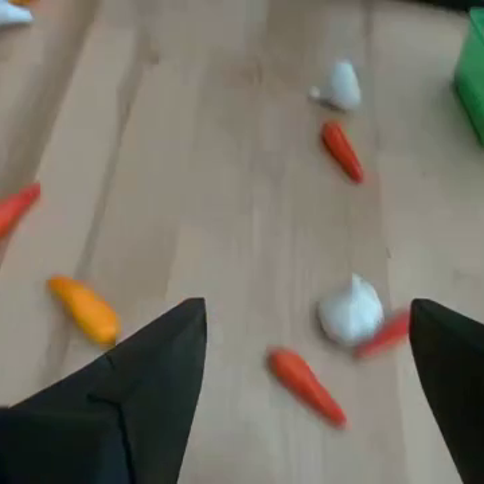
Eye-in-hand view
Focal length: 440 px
Query: Where's the garlic bulb at <350, 308> relative to the claw, left or right?
Result: Right.
Query: Determine the axial distance between the fingertips and the garlic bulb at <350, 308>. No need to be exact.
Result: Approximately 120mm.
